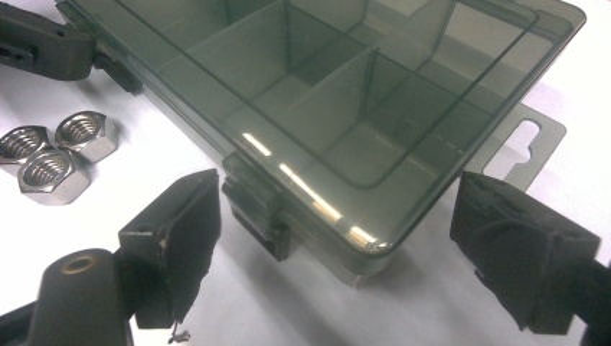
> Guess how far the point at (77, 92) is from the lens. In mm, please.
164 mm
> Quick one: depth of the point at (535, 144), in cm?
10.1 cm
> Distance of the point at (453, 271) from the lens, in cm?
11.4 cm
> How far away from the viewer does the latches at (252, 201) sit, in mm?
93 mm
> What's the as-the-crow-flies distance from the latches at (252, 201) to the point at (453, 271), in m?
0.078 m
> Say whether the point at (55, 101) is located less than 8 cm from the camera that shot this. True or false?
false
